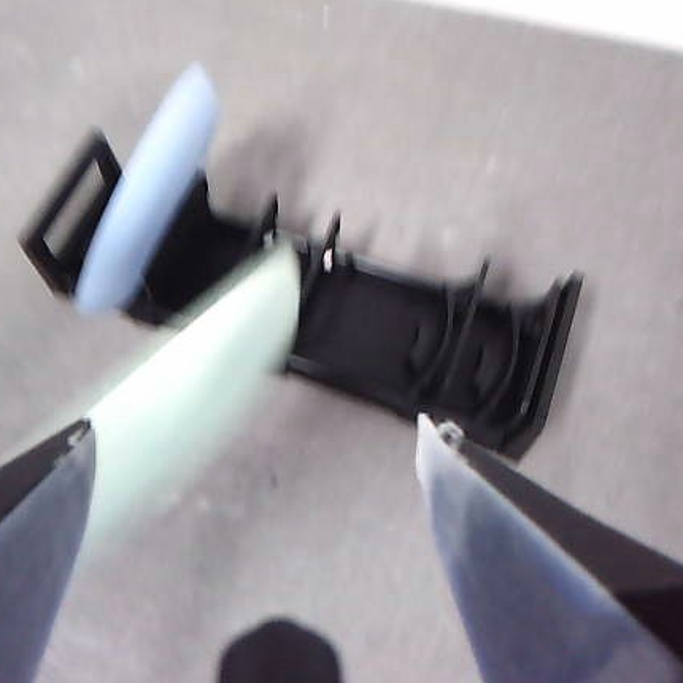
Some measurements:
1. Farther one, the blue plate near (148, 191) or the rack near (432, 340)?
The rack.
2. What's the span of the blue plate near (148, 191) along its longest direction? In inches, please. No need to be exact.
7 inches.
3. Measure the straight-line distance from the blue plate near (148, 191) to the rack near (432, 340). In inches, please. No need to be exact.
10 inches.
